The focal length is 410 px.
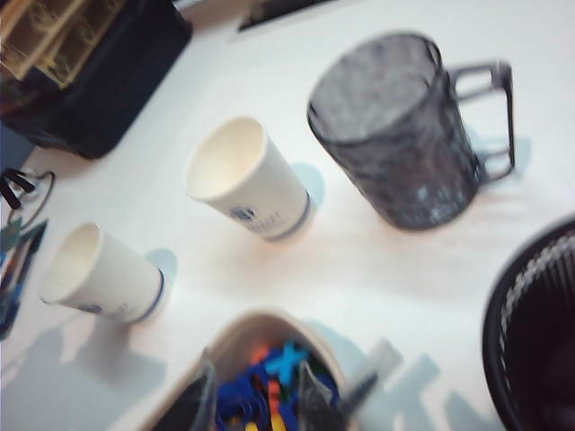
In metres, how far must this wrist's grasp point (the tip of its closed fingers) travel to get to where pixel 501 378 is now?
0.076

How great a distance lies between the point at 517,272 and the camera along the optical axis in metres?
0.135

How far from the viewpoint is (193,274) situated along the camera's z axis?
1.233 ft

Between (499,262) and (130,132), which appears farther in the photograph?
(130,132)

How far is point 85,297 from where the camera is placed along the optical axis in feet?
1.040

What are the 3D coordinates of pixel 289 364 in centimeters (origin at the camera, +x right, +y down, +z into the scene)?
(-0.2, 8.7, 23.7)

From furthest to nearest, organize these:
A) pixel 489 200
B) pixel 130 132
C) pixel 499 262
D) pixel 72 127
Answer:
pixel 130 132 → pixel 72 127 → pixel 489 200 → pixel 499 262

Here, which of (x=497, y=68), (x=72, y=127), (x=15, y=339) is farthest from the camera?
(x=72, y=127)

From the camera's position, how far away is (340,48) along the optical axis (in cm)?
43.0

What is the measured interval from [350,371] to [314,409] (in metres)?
0.181

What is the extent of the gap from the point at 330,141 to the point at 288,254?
13.4 cm

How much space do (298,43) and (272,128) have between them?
13.0 cm

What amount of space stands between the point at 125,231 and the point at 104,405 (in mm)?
199

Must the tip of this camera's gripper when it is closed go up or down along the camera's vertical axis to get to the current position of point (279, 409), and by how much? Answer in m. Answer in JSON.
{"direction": "down", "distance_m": 0.068}

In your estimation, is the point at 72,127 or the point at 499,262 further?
the point at 72,127

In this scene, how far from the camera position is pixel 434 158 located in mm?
219

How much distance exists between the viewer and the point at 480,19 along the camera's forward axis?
13.38 inches

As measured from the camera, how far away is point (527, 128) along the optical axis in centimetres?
26.7

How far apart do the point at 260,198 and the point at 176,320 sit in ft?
0.494

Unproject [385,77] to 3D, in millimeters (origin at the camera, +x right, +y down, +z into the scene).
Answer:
(59, -86, 258)

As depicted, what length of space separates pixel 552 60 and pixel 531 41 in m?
0.027

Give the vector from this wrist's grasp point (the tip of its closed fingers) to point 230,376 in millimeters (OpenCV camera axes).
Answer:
(-31, 66, 166)

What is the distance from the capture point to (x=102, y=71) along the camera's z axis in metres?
0.588

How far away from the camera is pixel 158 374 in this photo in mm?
335

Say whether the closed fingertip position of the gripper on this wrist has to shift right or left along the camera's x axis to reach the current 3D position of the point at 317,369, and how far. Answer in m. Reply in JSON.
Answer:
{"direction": "right", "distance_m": 0.023}

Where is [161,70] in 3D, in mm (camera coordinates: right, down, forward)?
(-208, -228, 650)
